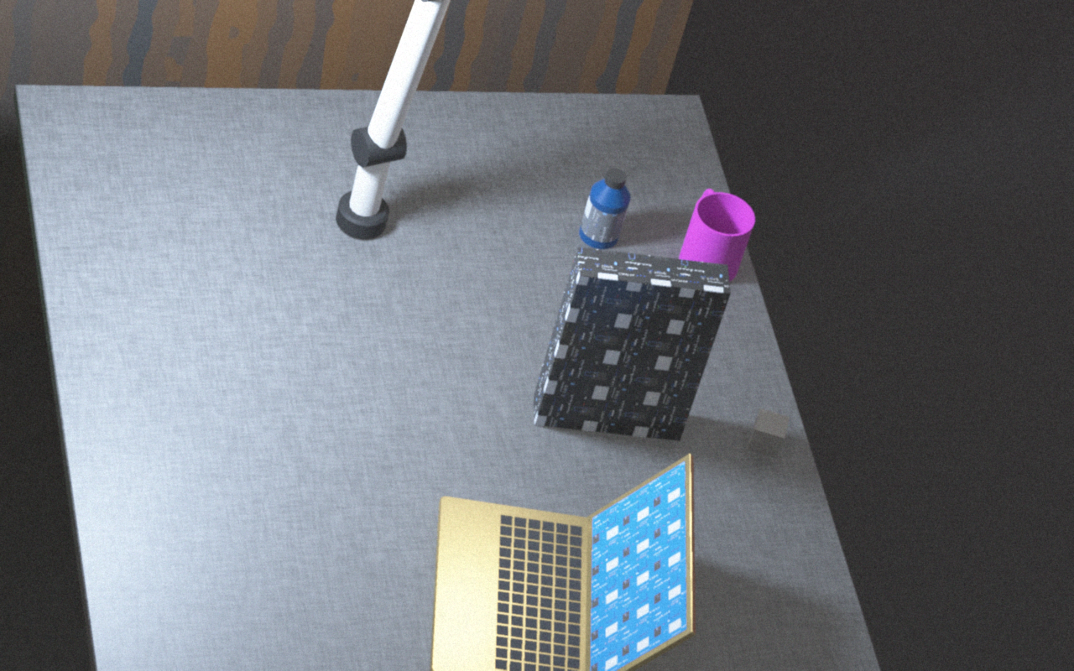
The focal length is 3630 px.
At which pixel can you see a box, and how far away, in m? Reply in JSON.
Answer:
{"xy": [630, 344], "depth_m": 4.883}

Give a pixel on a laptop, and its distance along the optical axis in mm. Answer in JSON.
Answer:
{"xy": [566, 581], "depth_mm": 4796}

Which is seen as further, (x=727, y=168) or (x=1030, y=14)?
(x=1030, y=14)

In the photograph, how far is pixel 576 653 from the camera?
4714 millimetres

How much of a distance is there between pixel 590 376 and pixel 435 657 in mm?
489

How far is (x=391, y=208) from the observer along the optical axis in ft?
17.167

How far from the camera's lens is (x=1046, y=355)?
6306mm

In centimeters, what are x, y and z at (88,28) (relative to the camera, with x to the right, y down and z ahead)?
(-66.8, -45.7, 540.5)

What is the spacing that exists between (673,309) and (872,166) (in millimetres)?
1789

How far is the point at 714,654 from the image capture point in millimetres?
4777

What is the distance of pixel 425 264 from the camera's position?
5.168 meters

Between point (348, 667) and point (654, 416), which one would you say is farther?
point (654, 416)

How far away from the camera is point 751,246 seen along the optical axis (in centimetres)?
634.6

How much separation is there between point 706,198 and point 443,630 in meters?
0.871

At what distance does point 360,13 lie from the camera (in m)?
5.488

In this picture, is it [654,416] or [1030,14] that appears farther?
[1030,14]

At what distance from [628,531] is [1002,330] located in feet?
5.579

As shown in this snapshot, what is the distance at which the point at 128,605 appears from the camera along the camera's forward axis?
4.638 meters

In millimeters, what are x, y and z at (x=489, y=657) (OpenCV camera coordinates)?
(-61, 415, 4683)
